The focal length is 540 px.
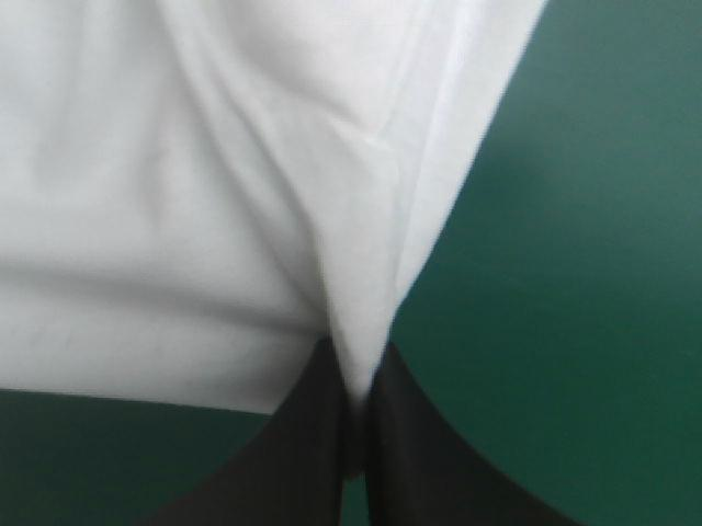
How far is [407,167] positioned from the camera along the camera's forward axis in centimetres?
11.9

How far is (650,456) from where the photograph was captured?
168 mm

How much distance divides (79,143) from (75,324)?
44mm

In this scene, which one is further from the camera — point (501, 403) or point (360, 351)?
point (501, 403)

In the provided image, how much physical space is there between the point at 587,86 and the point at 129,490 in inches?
6.50

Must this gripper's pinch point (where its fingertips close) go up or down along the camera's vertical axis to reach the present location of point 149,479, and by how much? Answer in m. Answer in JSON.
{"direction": "down", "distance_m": 0.040}

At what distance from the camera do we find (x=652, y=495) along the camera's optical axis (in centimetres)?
17.7

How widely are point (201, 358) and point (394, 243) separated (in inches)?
2.21

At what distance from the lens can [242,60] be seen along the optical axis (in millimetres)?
111

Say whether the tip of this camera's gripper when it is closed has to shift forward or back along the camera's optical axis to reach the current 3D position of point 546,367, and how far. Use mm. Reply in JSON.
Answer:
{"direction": "forward", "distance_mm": 29}

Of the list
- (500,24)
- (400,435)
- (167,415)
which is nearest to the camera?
(400,435)

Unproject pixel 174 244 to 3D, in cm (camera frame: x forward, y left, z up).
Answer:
(12.2, 3.9, -0.2)

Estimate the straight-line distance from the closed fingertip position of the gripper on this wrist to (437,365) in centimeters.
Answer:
3.5

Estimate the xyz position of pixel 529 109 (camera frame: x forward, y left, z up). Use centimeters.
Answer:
(11.7, -3.8, 2.8)

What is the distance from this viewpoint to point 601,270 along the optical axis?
0.14 metres

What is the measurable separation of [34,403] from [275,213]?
3.54 inches

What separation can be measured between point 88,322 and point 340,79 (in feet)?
0.27

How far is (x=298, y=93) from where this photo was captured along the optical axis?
113mm

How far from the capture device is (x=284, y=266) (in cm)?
12.4

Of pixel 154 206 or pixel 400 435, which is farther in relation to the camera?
pixel 154 206

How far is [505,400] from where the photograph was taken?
6.14 inches

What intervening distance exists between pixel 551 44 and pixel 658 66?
0.02m

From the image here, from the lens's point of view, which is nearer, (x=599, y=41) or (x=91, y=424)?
(x=599, y=41)

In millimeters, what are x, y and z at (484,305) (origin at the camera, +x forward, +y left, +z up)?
(140, -35, -18)

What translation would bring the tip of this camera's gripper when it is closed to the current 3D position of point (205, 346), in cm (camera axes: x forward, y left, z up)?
(1.1, 3.7, 0.5)

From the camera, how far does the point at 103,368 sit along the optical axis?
134 millimetres

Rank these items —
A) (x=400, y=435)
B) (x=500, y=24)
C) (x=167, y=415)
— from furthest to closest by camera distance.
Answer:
(x=167, y=415) > (x=500, y=24) > (x=400, y=435)
